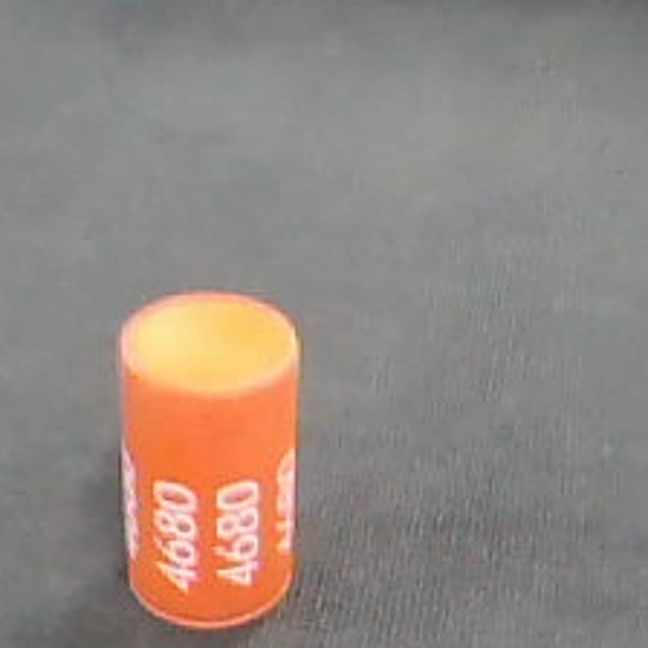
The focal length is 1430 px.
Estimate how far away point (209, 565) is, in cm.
37.8
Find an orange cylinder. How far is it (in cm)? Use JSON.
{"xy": [203, 357], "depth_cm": 36.2}
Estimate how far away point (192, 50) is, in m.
0.73
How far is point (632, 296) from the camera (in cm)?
54.3
